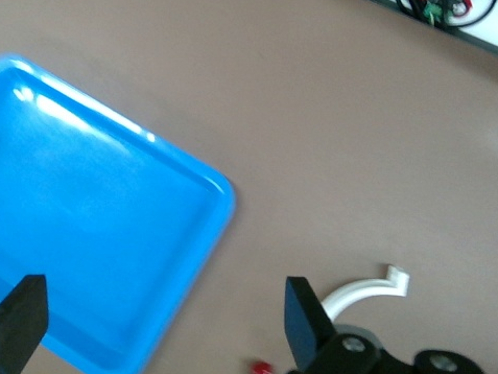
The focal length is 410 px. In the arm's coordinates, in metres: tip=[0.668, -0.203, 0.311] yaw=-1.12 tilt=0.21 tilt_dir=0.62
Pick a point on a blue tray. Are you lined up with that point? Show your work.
Blue tray: at (40, 182)
Spot straight below the gripper: (193, 229)
Error right in the image ≈ -0.183 m
Error up in the image ≈ 0.058 m
Image right, in the arm's axes = (cos(yaw), sin(yaw)) = (cos(-1.12), sin(-1.12)) = (0.436, -0.900)
Image up, in the arm's axes = (-sin(yaw), cos(yaw)) = (0.900, 0.436)
Move = error right · image right + error up · image up = -0.183 · (0.436, -0.900) + 0.058 · (0.900, 0.436) = (-0.028, 0.190) m
Goal = tip + move = (0.668, -0.203) + (-0.028, 0.190) = (0.640, -0.013) m
Length of the move = √((-0.028)² + 0.190²) = 0.192 m
Lined up (within 0.02 m)? 0.192 ≥ 0.02, so no
